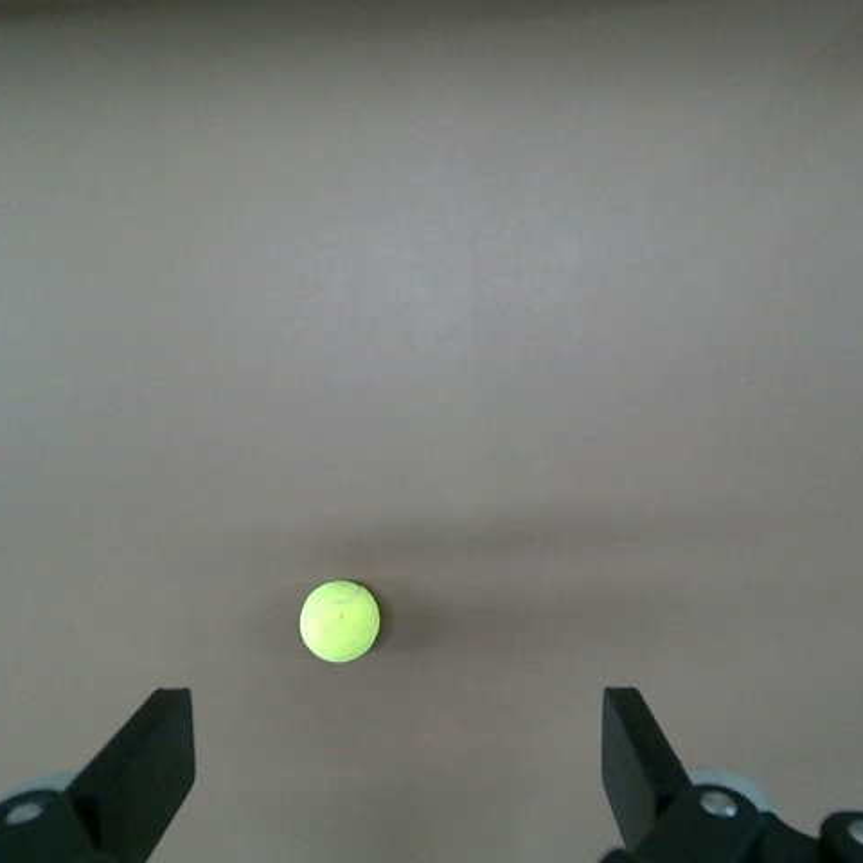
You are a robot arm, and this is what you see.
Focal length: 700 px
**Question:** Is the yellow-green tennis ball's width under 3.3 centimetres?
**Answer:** no

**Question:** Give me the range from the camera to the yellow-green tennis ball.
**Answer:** 56.8 centimetres

